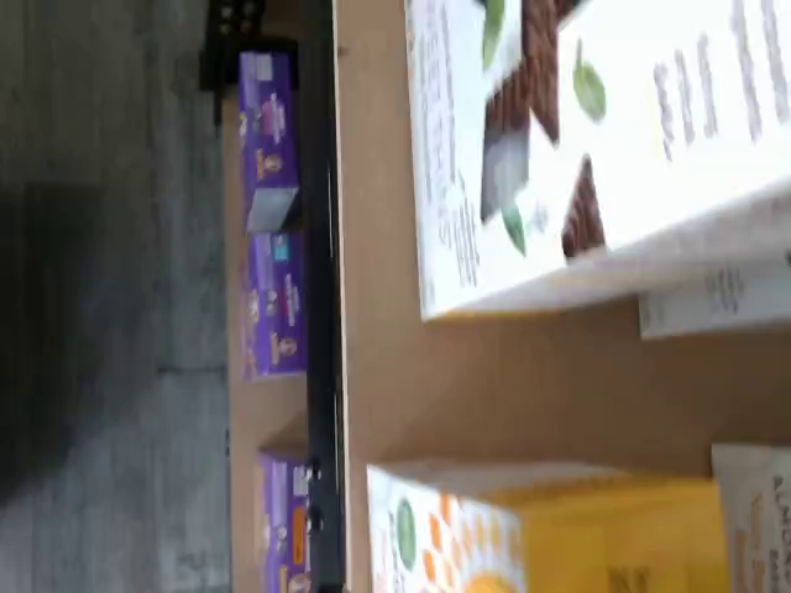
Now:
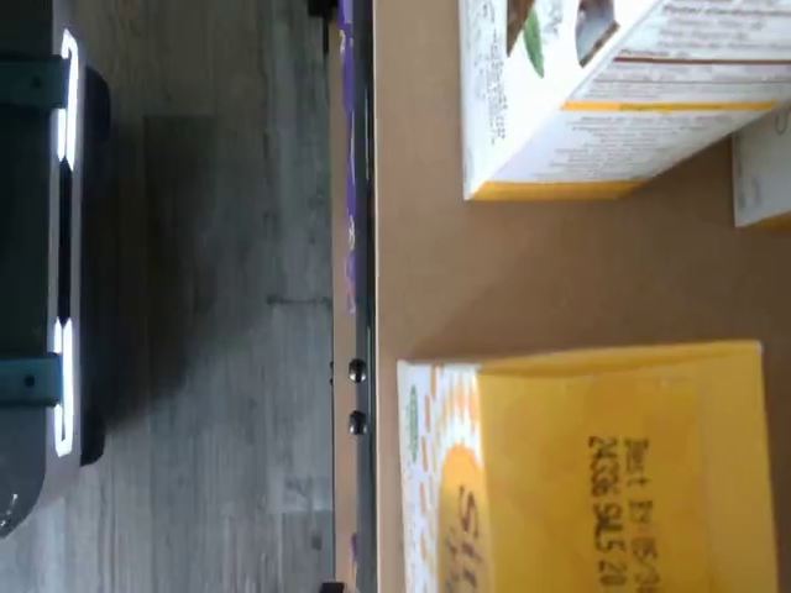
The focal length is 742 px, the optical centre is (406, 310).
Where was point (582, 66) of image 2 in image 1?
[567, 259]
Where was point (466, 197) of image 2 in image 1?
[425, 318]
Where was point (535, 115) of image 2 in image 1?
[514, 280]
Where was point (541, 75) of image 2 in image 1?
[524, 255]
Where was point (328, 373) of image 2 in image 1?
[223, 443]
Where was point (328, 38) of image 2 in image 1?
[220, 113]
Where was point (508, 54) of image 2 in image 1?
[483, 223]
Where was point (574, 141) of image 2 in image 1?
[541, 294]
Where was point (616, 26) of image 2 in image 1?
[601, 241]
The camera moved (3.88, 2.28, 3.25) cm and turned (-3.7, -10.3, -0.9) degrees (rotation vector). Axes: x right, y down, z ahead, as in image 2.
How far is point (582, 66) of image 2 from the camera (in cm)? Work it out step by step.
Same point in image 1: (567, 259)
Lens distortion: small
Without the rotation = (567, 259) rotated by (3.7, 10.3, 0.9) degrees = (717, 210)
Parallax in y = 210 − 66 = 144 px
Pixels from centre = 210 − 310 = -100 px
Depth = (focal length × move down − pixels from centre × move ahead) / parallax = (742 × 2.28 − (-100) × 3.25) / 144 = (1691.76 − (-325)) / 144 = 2016.76 / 144 = 14.0 cm
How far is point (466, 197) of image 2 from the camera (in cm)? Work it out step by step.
Same point in image 1: (425, 318)
Lens distortion: small
Without the rotation = (425, 318) rotated by (3.7, 10.3, 0.9) degrees = (561, 271)
Parallax in x = 561 − 466 = 95 px
Pixels from centre = 561 − 406 = 155 px
Depth = (focal length × move right − pixels from centre × move ahead) / parallax = (742 × 3.88 − 155 × 3.25) / 95 = (2878.96 − 503.75) / 95 = 2375.21 / 95 = 25.0 cm
